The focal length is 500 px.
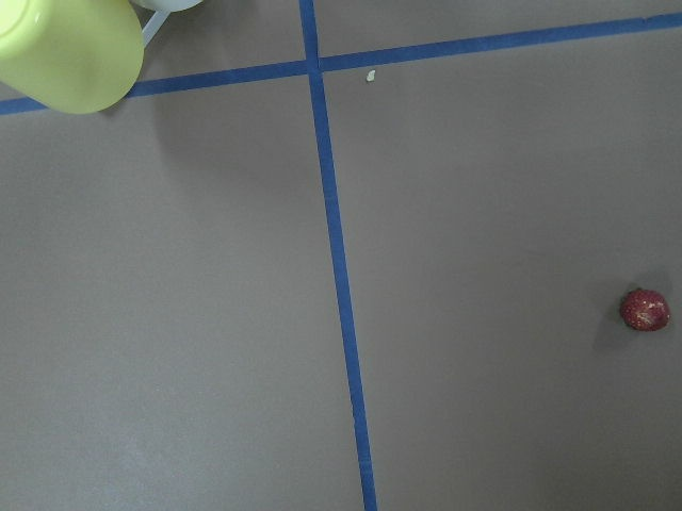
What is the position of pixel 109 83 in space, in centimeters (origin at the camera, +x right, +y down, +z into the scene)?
(-12.2, -9.2, 26.1)

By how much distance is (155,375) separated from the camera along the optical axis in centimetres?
37.9

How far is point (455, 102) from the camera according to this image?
35.3 centimetres

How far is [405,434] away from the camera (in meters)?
0.385

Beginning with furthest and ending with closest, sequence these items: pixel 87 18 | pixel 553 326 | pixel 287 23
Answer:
1. pixel 553 326
2. pixel 287 23
3. pixel 87 18

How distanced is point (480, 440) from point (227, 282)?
229 millimetres

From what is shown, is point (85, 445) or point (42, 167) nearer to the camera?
point (42, 167)

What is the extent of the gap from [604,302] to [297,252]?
0.763ft

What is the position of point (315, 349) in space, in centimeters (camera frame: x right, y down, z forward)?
(-1.9, 6.9, 37.6)

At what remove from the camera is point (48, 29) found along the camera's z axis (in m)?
0.202

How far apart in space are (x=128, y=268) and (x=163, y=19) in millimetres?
175

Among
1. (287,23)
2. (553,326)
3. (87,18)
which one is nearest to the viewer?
(87,18)

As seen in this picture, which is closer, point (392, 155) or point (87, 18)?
point (87, 18)

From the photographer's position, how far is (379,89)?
13.85 inches

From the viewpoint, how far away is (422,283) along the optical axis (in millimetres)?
370

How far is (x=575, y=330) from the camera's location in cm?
37.4

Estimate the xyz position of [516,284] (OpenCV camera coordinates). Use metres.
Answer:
(0.130, 0.020, 0.369)

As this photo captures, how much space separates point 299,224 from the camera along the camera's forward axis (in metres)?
0.364

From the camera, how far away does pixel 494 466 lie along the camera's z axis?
38.8 centimetres

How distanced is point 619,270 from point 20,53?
1.273ft

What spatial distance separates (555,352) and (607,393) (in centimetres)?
5.3

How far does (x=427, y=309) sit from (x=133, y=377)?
23.0 centimetres
